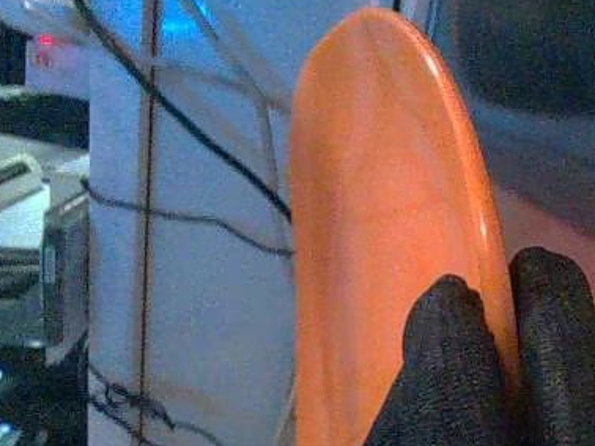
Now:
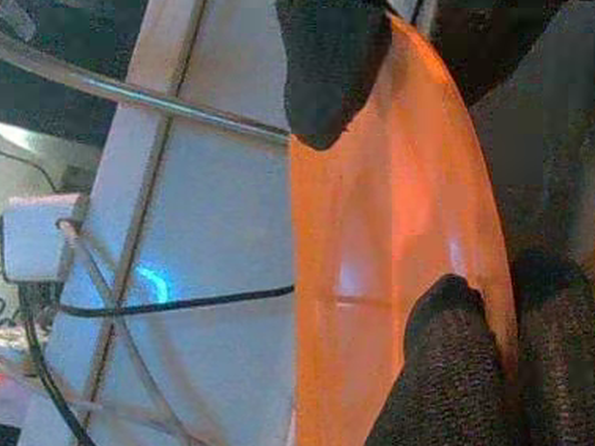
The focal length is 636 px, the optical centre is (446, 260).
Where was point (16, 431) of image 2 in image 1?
[85, 102]
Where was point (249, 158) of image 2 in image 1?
out of view
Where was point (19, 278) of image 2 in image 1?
out of view
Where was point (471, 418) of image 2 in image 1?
on the gripper
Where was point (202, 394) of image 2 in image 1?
[265, 53]
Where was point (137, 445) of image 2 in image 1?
[208, 107]
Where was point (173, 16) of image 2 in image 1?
out of view
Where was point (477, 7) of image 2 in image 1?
out of view
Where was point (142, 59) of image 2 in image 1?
out of view
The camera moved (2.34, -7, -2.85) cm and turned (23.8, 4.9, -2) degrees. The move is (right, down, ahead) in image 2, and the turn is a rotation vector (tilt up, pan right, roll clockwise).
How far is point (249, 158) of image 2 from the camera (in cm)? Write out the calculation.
Match in image 1: out of view, so can't triangulate
Depth by eye: about 55.2 cm
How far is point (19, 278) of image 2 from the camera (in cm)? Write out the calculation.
Match in image 1: out of view, so can't triangulate
Depth by eye: about 47.2 cm
